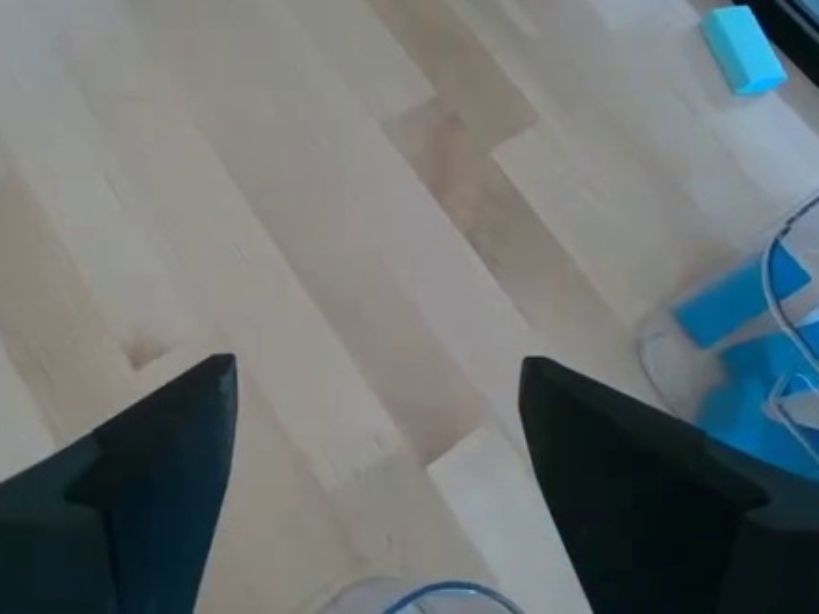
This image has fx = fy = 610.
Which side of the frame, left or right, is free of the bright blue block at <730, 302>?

left

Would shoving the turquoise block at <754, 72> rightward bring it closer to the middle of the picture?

no

